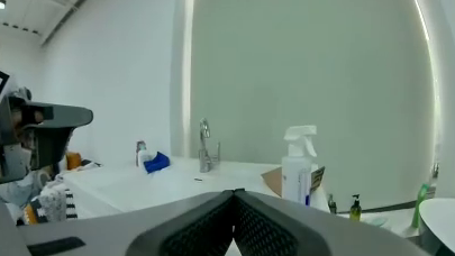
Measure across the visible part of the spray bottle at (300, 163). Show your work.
Actual span ≈ 5.8 cm
Opposite edges: (282, 162), (311, 165)
Span in the image = sqrt((311 - 282)^2 + (165 - 162)^2) = 29 px
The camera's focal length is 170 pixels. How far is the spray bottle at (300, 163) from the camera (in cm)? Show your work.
Depth = focal length * actual span / span in the image = 170 * 5.8 / 29 = 34.0 cm
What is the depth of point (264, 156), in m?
0.950
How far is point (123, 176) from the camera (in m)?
0.697
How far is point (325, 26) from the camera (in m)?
0.869
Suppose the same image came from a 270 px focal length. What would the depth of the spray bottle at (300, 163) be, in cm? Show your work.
Depth = focal length * actual span / span in the image = 270 * 5.8 / 29 = 54.0 cm
